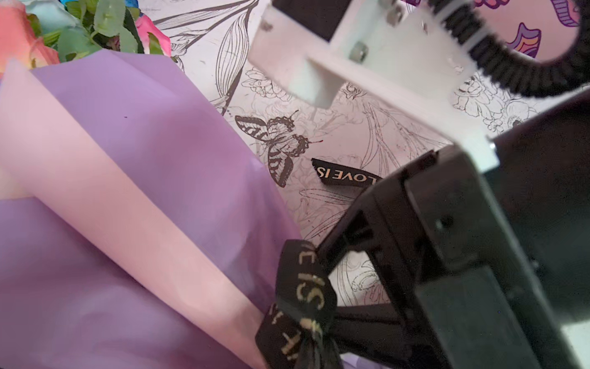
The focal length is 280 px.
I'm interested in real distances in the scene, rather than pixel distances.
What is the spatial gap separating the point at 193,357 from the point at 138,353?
24mm

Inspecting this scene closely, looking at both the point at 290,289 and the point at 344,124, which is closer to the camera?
the point at 290,289

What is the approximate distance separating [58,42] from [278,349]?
30.3 centimetres

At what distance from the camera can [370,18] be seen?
0.271 ft

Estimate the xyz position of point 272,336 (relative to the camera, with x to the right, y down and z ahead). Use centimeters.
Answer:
(-0.8, 5.6, 10.9)

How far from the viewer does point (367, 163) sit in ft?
0.878

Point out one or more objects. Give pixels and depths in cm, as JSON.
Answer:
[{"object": "knot", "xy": [302, 328], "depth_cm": 10.0}, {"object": "black ribbon", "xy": [306, 285], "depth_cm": 10.2}]

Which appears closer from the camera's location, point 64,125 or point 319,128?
point 64,125

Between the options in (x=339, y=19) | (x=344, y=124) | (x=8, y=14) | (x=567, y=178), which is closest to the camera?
(x=567, y=178)

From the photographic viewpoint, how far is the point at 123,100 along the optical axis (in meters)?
0.181

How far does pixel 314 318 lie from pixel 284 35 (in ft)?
0.297

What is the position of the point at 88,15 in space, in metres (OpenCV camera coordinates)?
(-0.182, -0.140, 0.272)

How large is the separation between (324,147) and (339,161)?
0.070 feet

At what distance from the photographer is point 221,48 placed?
350mm

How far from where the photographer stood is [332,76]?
0.095 metres

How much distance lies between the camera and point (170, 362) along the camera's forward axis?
134 mm

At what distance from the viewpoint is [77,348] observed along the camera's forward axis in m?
0.130

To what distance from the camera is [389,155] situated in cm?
27.4
